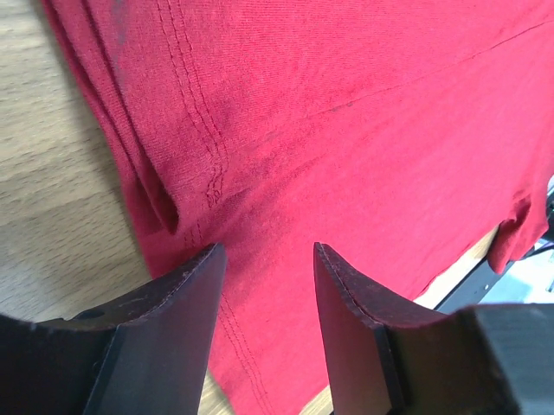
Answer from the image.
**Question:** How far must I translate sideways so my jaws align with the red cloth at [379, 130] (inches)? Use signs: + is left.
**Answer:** -2.5

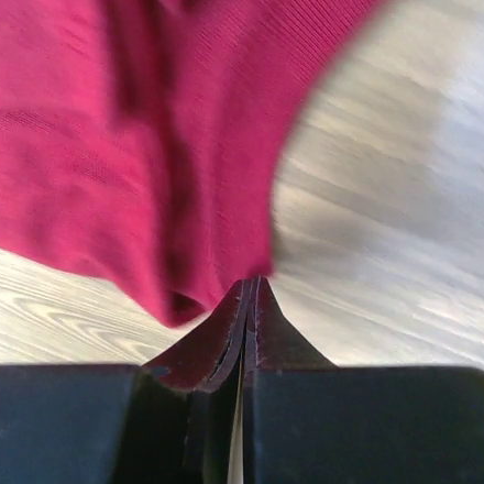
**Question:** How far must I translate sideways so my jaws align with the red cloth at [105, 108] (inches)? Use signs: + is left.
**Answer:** 1.6

